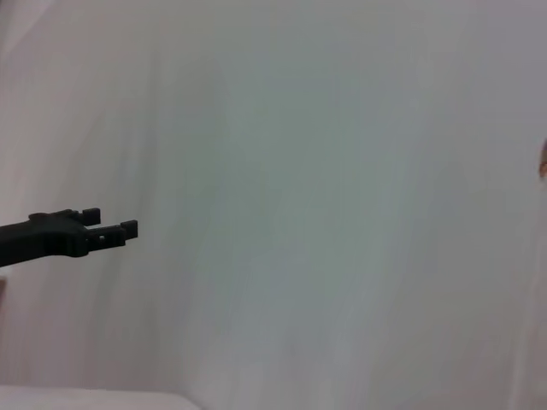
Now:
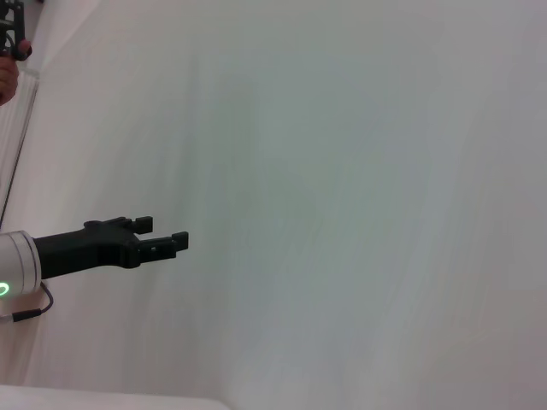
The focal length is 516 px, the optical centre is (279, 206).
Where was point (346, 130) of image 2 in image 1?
[299, 121]
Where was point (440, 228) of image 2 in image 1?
[387, 215]
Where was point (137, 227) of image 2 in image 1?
[83, 218]
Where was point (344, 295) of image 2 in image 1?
[299, 283]
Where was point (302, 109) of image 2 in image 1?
[258, 101]
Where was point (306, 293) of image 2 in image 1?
[262, 282]
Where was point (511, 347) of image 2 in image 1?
[452, 326]
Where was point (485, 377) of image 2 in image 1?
[429, 356]
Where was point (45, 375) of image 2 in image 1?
[5, 374]
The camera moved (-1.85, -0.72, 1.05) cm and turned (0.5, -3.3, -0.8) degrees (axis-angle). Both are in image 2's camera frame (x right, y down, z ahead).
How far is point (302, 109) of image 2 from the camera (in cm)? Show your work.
Same point in image 1: (258, 101)
Lens distortion: small
Corrected for the turn = (258, 101) rotated by (-0.5, 3.3, 0.8) degrees = (289, 106)
Parallax in x = 289 - 302 = -13 px
Pixels from centre = 289 - 279 = 10 px
Depth = (focal length * move right - pixels from centre * move ahead) / parallax = (516 * (-1.85) - 10 * 1.05) / (-13) = (-954.6 - 10.5) / (-13) = -965.1 / (-13) = 74.2 cm
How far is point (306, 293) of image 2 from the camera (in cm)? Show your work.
Same point in image 1: (262, 282)
Lens distortion: small
Corrected for the turn = (262, 282) rotated by (-0.5, 3.3, 0.8) degrees = (291, 287)
Parallax in x = 291 - 306 = -15 px
Pixels from centre = 291 - 279 = 12 px
Depth = (focal length * move right - pixels from centre * move ahead) / parallax = (516 * (-1.85) - 12 * 1.05) / (-15) = (-954.6 - 12.6) / (-15) = -967.2 / (-15) = 64.5 cm
